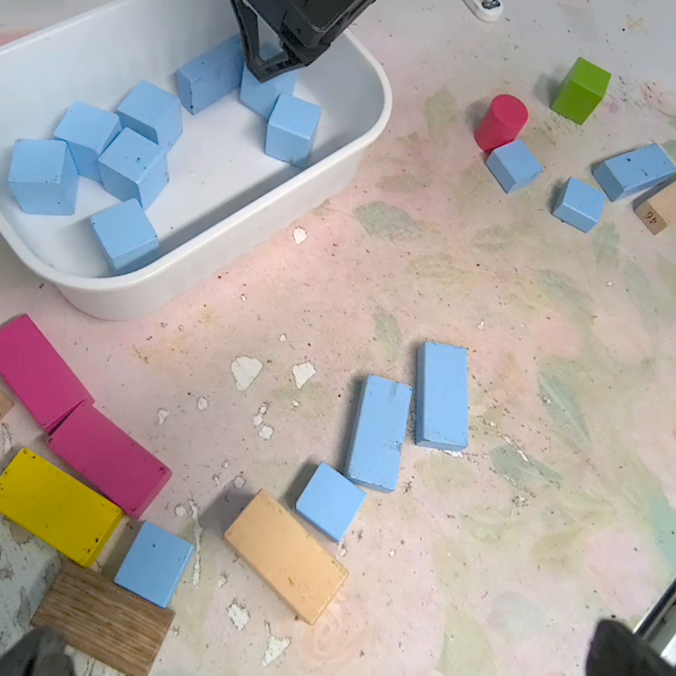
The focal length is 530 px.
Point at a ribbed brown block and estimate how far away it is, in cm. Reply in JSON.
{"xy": [101, 616], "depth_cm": 24.9}
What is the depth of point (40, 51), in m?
0.303
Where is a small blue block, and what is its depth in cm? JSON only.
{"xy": [330, 500], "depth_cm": 28.9}
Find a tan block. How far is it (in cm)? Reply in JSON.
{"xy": [285, 555], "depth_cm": 26.0}
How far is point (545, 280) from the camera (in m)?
0.386
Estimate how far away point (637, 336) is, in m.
0.383
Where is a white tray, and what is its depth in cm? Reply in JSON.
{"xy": [208, 245], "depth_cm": 28.4}
